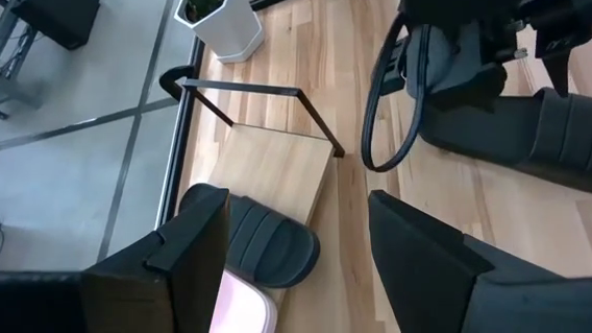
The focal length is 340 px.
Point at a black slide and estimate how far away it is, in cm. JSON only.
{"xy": [538, 136], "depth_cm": 36.7}
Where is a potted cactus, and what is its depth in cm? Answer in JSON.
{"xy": [214, 10], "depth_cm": 64.9}
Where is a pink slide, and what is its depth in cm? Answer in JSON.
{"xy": [246, 312], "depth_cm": 42.9}
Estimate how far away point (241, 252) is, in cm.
43.2
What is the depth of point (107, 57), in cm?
294.4
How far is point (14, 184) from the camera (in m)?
2.773
